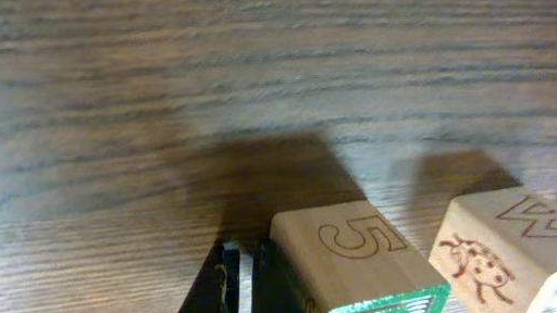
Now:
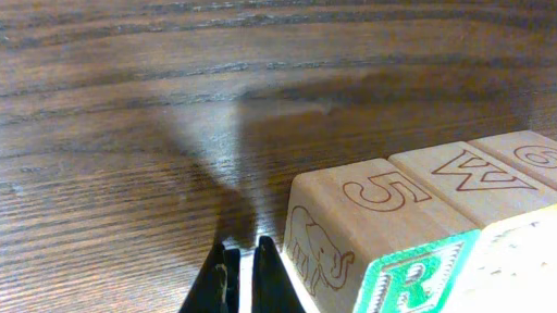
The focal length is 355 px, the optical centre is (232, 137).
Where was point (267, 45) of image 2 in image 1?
[445, 99]
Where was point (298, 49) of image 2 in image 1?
[466, 102]
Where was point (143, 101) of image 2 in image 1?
[349, 138]
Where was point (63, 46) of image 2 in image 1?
[311, 95]
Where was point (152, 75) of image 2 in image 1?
[361, 119]
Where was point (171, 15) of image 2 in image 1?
[386, 76]
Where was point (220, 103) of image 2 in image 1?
[400, 142]
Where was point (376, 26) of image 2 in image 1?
[528, 86]
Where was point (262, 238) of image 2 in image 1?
on the gripper
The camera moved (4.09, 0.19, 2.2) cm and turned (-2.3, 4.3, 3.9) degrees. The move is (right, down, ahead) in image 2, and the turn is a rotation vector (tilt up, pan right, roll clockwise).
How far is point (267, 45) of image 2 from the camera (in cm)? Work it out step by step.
Same point in image 1: (445, 99)
Lens distortion: small
Corrected for the turn = (445, 99) rotated by (2.3, -4.3, -3.9) degrees = (408, 73)
Shift in x = 408 - 267 = 141 px
Pixels from centre = 408 - 232 = 176 px
Depth = (focal length × move right - pixels from centre × move ahead) / shift = (355 × 4.09 - 176 × 2.2) / 141 = (1451.95 - 387.2) / 141 = 1064.75 / 141 = 7.6 cm
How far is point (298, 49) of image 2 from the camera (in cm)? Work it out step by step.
Same point in image 1: (466, 102)
Lens distortion: small
Corrected for the turn = (466, 102) rotated by (2.3, -4.3, -3.9) degrees = (427, 75)
Shift in x = 427 - 298 = 129 px
Pixels from centre = 427 - 232 = 195 px
Depth = (focal length × move right - pixels from centre × move ahead) / shift = (355 × 4.09 - 195 × 2.2) / 129 = (1451.95 - 429) / 129 = 1022.95 / 129 = 7.9 cm
